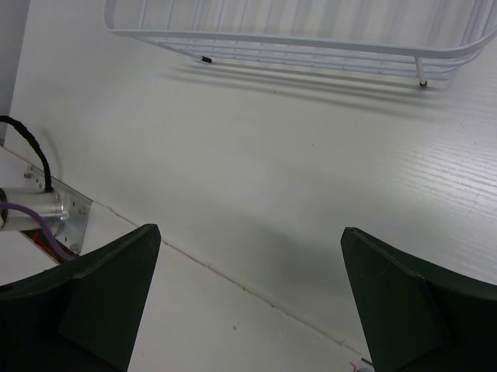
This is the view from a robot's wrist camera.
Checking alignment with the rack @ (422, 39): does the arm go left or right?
right
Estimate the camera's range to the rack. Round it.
25 cm
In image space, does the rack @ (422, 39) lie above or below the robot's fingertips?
above
